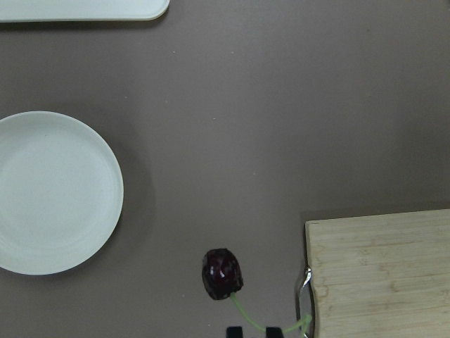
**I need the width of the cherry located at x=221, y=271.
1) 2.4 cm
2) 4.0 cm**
1)

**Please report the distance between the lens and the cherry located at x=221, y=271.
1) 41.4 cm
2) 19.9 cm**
2)

